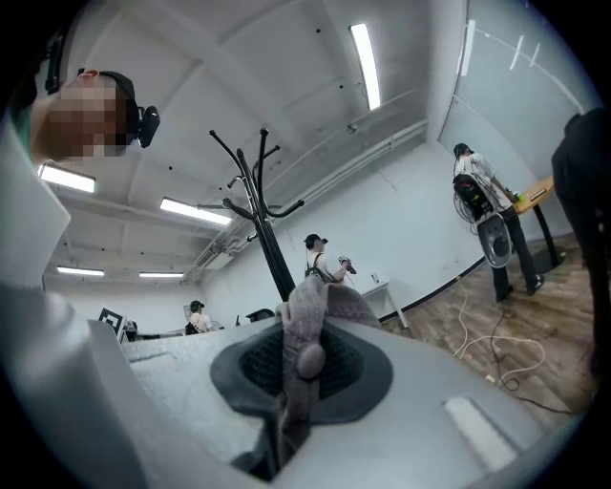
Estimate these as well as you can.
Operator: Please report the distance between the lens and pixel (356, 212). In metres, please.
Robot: About 2.811 metres
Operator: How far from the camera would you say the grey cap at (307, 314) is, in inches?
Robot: About 3.5 inches
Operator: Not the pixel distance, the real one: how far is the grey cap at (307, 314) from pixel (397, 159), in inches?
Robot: About 142.3 inches
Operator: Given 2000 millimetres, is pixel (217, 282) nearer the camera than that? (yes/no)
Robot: No
